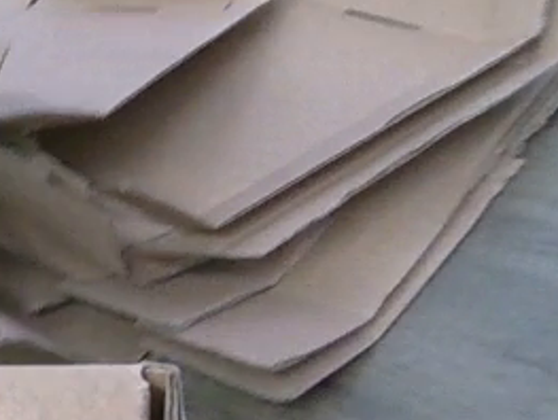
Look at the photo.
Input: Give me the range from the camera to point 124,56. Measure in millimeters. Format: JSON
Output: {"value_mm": 396}
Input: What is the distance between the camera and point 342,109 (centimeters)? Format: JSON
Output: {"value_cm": 39.1}
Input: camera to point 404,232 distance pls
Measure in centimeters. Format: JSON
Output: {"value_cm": 33.0}
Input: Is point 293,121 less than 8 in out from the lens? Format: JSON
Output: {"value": false}
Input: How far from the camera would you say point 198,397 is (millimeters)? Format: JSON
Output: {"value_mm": 272}
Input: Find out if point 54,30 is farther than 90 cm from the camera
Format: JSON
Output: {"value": false}
